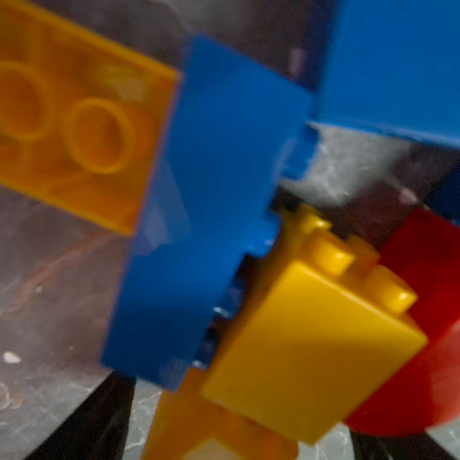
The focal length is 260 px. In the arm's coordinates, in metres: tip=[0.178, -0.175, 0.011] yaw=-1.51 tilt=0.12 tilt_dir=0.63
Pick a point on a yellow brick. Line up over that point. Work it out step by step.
Yellow brick: at (313, 350)
Where the gripper would land: (235, 366)
Offset right in the picture ≈ 0.018 m
Offset up in the picture ≈ 0.040 m
Picture right, in the arm's axes = (cos(yaw), sin(yaw)) = (cos(-1.51), sin(-1.51)) = (0.061, -0.998)
Picture up, in the arm's axes = (-sin(yaw), cos(yaw)) = (0.998, 0.061)
Move = offset right × picture right + offset up × picture up = 0.018 × (0.061, -0.998) + 0.040 × (0.998, 0.061) = (0.041, -0.016) m
Target = tip + move = (0.178, -0.175) + (0.041, -0.016) = (0.219, -0.191) m
Length of the move = √(0.041² + (-0.016)²) = 0.044 m
Lined up to begin with (within 0.02 m)? 0.044 ≥ 0.02, so no
